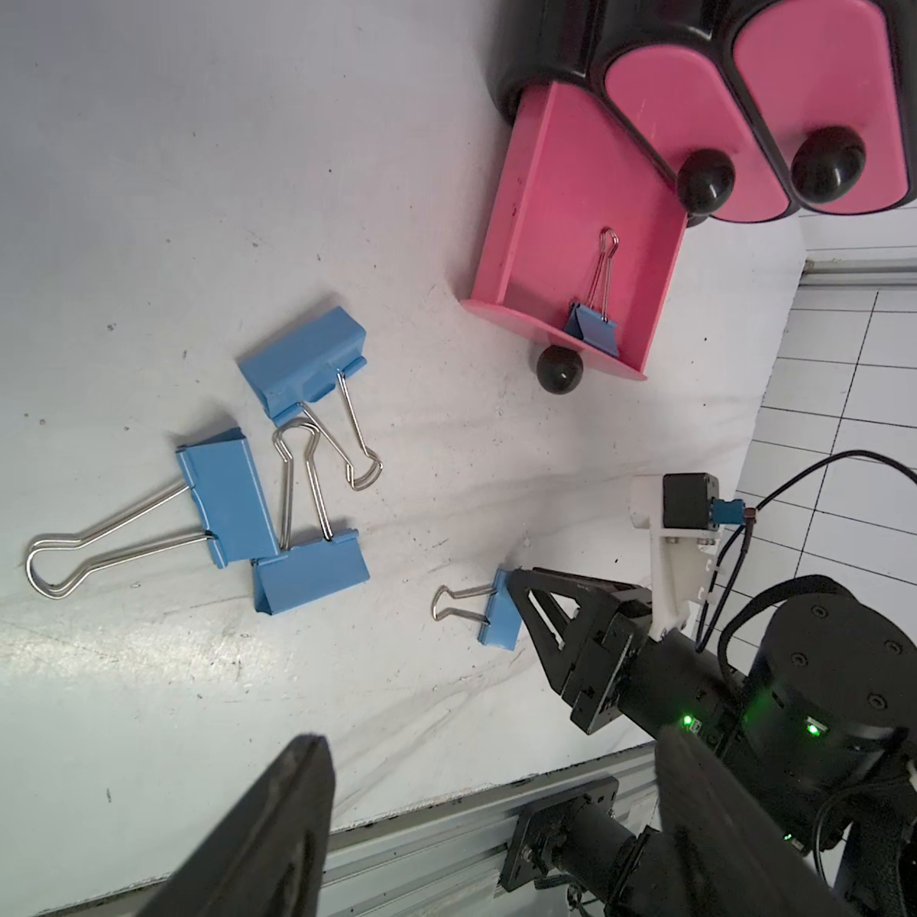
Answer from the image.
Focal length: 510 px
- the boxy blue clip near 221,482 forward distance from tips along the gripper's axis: 4.7 in.
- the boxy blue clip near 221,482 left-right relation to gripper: Left.
